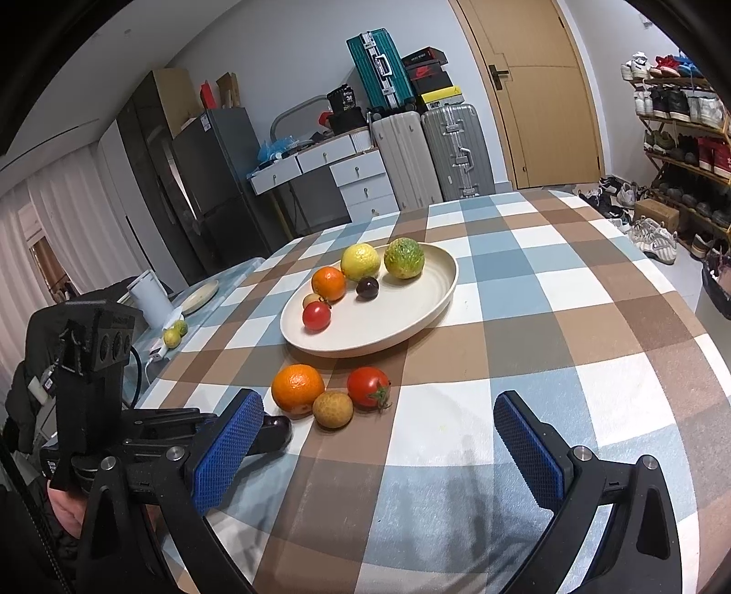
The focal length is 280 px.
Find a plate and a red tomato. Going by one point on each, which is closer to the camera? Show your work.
Plate: pixel (361, 326), depth ≈ 28.0 cm
Red tomato: pixel (369, 386), depth ≈ 18.5 cm
Depths: 18.5 < 28.0
Answer: red tomato
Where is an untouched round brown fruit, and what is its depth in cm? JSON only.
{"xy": [333, 407], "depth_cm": 18.0}
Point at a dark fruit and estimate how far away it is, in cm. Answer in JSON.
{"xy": [366, 289], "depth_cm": 30.7}
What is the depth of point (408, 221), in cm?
51.6
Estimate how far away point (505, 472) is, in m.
0.127
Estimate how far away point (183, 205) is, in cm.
206.2
